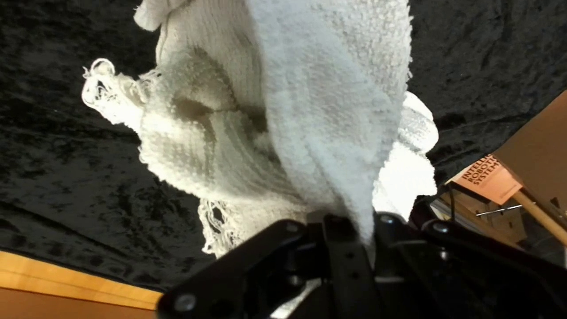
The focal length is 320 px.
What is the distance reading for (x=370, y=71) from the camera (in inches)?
5.23

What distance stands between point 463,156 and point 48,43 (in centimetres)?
45.6

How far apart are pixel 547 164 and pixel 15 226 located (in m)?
0.956

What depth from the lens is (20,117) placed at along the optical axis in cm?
30.6

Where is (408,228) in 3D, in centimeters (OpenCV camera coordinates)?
(4.7, 2.5, 12.3)

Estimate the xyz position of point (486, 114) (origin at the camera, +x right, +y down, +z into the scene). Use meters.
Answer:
(0.235, -0.056, 0.380)

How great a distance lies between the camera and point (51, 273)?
0.436 m

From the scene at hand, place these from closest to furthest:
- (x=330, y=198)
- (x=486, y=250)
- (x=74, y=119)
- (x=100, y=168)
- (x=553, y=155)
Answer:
(x=486, y=250) → (x=330, y=198) → (x=74, y=119) → (x=100, y=168) → (x=553, y=155)

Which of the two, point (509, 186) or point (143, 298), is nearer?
point (143, 298)

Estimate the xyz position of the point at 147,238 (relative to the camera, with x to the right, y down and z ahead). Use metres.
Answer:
(-0.178, 0.099, 0.420)

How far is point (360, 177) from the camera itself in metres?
0.130

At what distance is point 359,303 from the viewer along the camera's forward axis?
7.5 cm

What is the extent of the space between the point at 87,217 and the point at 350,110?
1.238ft

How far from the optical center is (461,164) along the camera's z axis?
417mm

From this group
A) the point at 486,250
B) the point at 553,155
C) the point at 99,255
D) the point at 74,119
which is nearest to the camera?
the point at 486,250

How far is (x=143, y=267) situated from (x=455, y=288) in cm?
45.4

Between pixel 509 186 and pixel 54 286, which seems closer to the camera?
pixel 54 286

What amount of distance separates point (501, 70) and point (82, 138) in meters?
0.444

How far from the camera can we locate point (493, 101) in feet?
1.220

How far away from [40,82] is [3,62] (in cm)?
2.9

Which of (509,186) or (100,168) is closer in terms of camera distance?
(100,168)

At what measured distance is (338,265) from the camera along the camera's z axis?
9.2 cm

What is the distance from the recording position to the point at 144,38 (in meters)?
0.282
